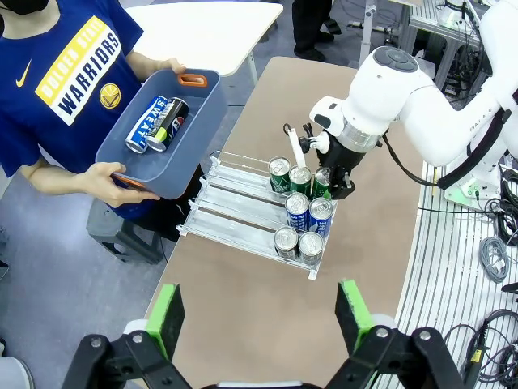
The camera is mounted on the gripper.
Pushed sideways the short way to the frame's border, which border does the dark can at (166,127) hit, left or right?
left

To spot the blue can at (135,141) near the end of an edge-to-edge sweep of the photo, should the sweep begin at the right or left edge?
right

